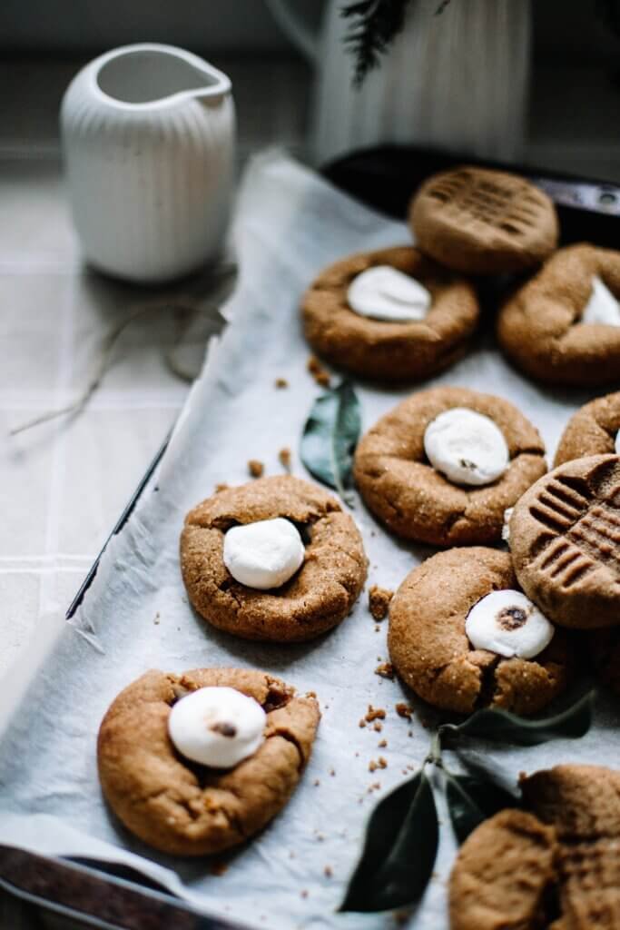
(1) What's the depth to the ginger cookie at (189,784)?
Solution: 49.2 cm
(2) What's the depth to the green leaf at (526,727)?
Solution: 48.7 cm
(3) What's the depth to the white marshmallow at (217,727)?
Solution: 49.3 cm
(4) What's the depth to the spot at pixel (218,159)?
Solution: 64.7 cm
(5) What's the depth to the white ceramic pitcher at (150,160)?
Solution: 62.8 cm
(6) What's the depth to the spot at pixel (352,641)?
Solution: 54.6 cm
